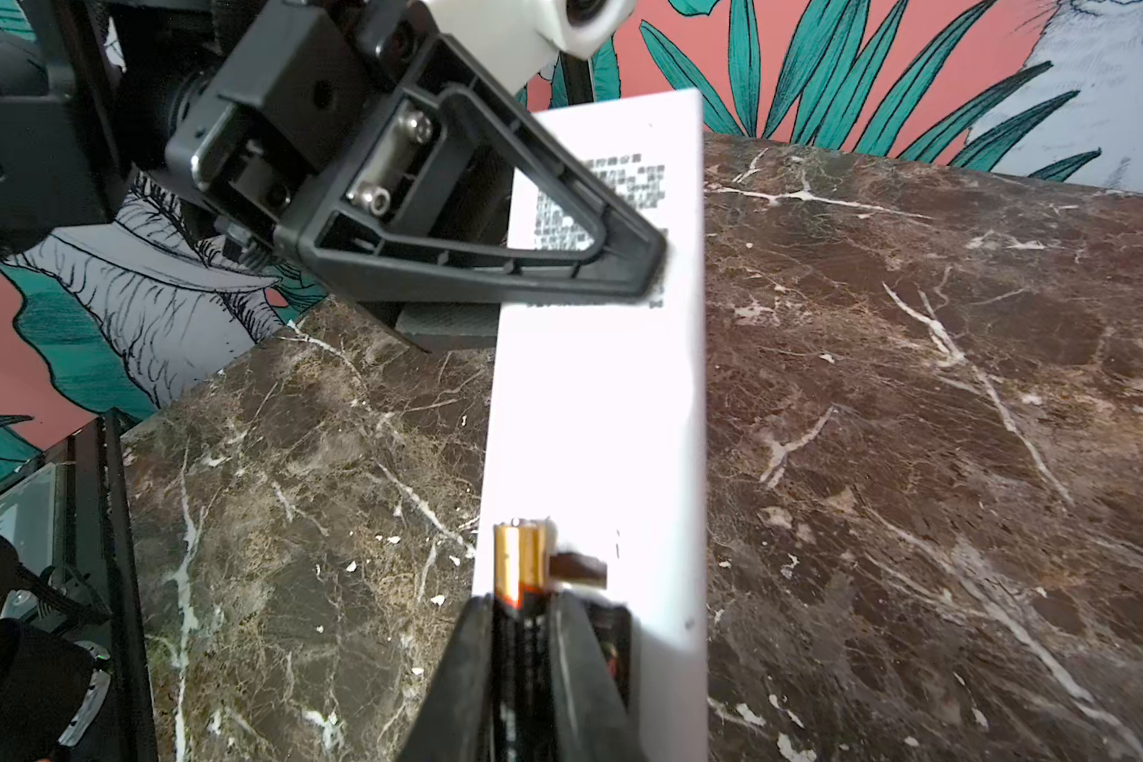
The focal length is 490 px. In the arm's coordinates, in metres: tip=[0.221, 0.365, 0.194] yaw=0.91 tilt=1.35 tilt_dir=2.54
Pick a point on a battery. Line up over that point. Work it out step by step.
Battery: at (518, 564)
Going straight down, the gripper lands at: (513, 622)
Error right in the image: about 0.005 m
Error up in the image: about 0.002 m
Image right, in the arm's axes = (cos(yaw), sin(yaw)) = (cos(0.91), sin(0.91)) = (0.614, 0.790)
Image up, in the arm's axes = (-sin(yaw), cos(yaw)) = (-0.790, 0.614)
Move = error right * image right + error up * image up = 0.005 * (0.614, 0.790) + 0.002 * (-0.790, 0.614) = (0.001, 0.005) m
Goal = tip + move = (0.221, 0.365) + (0.001, 0.005) = (0.222, 0.370) m
Distance to move = sqrt(0.001^2 + 0.005^2) = 0.005 m
Already lined up (within 0.02 m)? 0.005 < 0.02, so yes
